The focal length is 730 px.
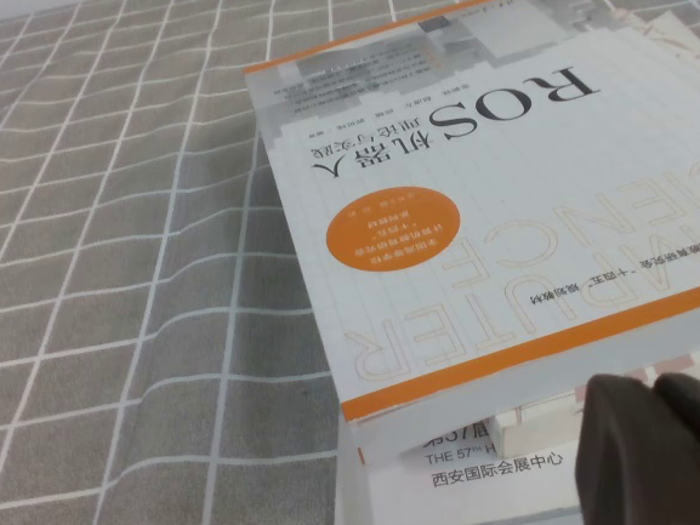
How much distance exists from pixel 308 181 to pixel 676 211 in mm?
148

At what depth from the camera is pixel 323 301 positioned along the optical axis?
0.261 m

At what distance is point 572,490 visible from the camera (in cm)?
22.6

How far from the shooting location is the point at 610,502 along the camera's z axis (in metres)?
0.076

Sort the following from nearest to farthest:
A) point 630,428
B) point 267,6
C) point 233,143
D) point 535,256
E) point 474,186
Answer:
1. point 630,428
2. point 535,256
3. point 474,186
4. point 233,143
5. point 267,6

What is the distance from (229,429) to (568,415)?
0.131 meters

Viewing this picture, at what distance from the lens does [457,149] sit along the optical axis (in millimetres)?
312

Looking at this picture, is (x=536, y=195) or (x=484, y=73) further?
(x=484, y=73)

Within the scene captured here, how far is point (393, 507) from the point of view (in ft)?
0.762

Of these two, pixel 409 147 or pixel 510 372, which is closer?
pixel 510 372

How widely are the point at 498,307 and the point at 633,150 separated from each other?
0.316 feet

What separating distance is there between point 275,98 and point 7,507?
0.227m

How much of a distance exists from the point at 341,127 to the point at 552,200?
0.116m

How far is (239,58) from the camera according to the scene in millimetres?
571

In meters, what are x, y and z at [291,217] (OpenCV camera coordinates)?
(-0.024, -0.019, 0.305)

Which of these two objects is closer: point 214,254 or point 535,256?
point 535,256

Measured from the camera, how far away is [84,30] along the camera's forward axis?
2.264 feet

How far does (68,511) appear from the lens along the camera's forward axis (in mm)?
279

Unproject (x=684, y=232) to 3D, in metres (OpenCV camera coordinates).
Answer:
(0.112, -0.010, 0.246)

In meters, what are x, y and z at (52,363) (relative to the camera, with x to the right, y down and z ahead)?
(-0.138, 0.047, 0.345)

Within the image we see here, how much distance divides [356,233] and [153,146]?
251 millimetres

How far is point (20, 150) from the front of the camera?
1.722 ft

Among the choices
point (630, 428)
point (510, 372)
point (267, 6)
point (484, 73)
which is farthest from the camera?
point (267, 6)
